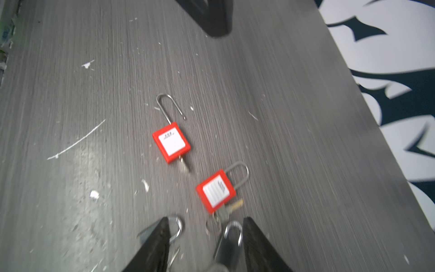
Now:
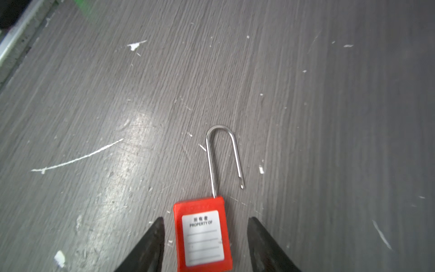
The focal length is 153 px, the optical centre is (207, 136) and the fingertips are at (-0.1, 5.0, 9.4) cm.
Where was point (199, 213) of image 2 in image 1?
[166, 132]
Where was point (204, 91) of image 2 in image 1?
[145, 79]
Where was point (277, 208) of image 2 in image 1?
[205, 122]
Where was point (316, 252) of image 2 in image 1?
[229, 134]
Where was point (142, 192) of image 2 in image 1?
[131, 142]
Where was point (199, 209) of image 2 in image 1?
[165, 130]
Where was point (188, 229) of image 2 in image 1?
[163, 140]
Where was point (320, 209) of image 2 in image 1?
[224, 115]
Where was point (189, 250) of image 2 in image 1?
[167, 148]
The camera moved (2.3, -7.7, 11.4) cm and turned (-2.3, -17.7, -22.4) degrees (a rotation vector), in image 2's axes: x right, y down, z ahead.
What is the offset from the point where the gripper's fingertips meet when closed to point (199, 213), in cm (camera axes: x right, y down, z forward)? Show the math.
Same point in image 1: (166, 132)
Lens distortion: small
Without the rotation = (166, 132) rotated by (2.3, 17.7, 22.4) degrees = (219, 120)
Shift in y = 120 - 213 = -93 px
Pixels from centre = 120 - 136 = -16 px
Depth = (focal length * move down - pixels from centre * move ahead) / shift = (153 * (-7.7) - (-16) * 11.4) / (-93) = (-1178.1 - (-182.4)) / (-93) = -995.7 / (-93) = 10.7 cm
Right of the camera ~ -0.6 cm
Down from the camera ~ 5.0 cm
Offset = (right, down, depth) - fingertips = (-0.6, 5.0, 10.7) - (-0.1, 5.0, 9.4) = (-0.5, 0.0, 1.3) cm
Is that point where the fingertips would close? maybe
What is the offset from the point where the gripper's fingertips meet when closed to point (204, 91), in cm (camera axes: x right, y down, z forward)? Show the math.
Same point in image 1: (145, 79)
Lens distortion: small, but non-square pixels can throw off triangulation
Depth by eye ~ 15.8 cm
Right of the camera ~ -0.3 cm
Down from the camera ~ -4.4 cm
Offset = (right, down, depth) - fingertips = (-0.3, -4.4, 15.8) - (-0.1, 5.0, 9.4) = (-0.2, -9.4, 6.4) cm
Is that point where the fingertips would close? no
